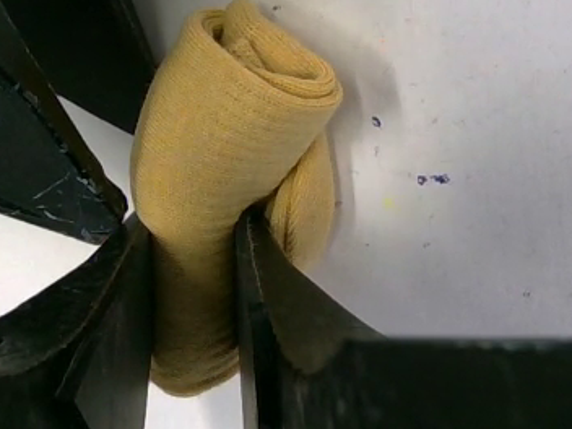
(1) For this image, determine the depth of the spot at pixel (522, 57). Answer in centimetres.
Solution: ~11.5 cm
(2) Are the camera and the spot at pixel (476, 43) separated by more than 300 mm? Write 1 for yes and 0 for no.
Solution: 0
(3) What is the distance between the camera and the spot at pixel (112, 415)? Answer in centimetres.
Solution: ~9.6 cm
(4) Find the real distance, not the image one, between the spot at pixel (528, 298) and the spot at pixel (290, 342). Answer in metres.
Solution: ~0.077 m
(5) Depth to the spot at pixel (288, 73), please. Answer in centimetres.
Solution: ~11.7 cm
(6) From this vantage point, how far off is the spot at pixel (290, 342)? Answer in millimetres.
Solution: ~76 mm
